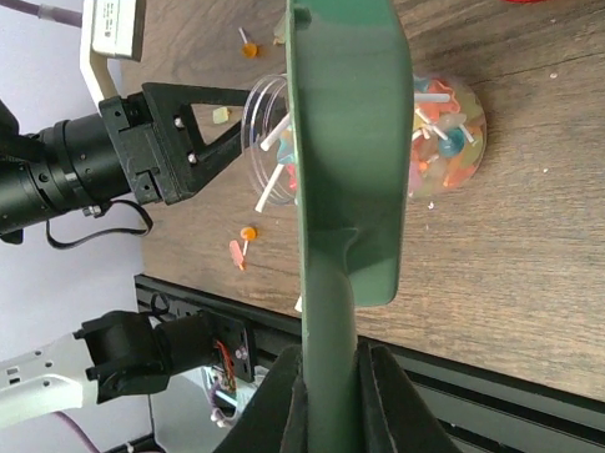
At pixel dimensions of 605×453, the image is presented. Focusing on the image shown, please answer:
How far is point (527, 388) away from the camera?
0.282 m

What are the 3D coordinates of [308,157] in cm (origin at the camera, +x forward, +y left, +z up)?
(9.2, -0.1, 1.3)

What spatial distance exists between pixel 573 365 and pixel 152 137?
0.261 m

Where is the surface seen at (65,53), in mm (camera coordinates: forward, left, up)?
(788, 384, 282)

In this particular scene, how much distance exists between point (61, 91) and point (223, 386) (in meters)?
0.544

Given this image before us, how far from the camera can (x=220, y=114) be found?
1.737 feet

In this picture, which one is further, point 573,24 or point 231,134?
point 231,134

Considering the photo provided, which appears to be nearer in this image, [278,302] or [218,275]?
[278,302]

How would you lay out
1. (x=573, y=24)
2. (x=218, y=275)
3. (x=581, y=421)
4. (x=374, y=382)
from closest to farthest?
(x=374, y=382)
(x=573, y=24)
(x=581, y=421)
(x=218, y=275)

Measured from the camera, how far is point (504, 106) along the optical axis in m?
0.266

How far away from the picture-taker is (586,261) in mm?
243

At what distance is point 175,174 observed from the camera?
0.904 ft

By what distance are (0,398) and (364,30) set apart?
1.669ft

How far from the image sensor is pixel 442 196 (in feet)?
1.020

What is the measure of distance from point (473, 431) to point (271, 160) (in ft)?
0.732

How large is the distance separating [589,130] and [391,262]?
0.175 m

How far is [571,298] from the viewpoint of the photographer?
0.252 metres

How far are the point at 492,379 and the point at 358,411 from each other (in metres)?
0.259

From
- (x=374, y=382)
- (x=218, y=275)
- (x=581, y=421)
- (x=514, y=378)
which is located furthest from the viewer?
(x=218, y=275)

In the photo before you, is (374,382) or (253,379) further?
(253,379)

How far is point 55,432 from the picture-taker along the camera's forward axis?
81.1cm

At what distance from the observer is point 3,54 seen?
0.741 meters

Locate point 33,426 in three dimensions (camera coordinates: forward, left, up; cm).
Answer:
(79.2, 41.9, -31.0)
